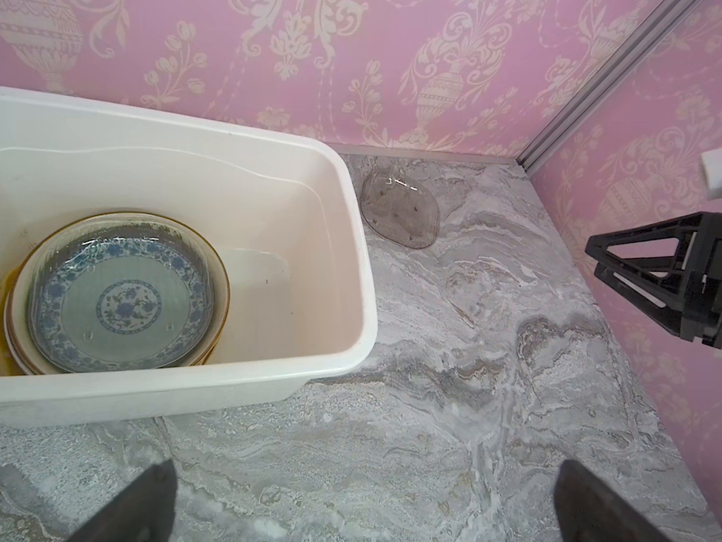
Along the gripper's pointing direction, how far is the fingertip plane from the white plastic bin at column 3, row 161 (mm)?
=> About 279 millimeters, forward only.
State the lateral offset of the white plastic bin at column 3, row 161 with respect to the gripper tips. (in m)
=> Close to 0.307 meters to the left.
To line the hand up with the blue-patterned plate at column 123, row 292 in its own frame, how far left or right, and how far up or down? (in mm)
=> The gripper should go 234 millimeters to the left and 113 millimeters down.
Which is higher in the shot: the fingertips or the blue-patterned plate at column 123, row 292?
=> In the shot, the blue-patterned plate at column 123, row 292 appears higher than the fingertips.
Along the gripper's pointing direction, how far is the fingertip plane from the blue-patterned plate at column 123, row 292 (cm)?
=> About 27.3 centimeters, forward only.
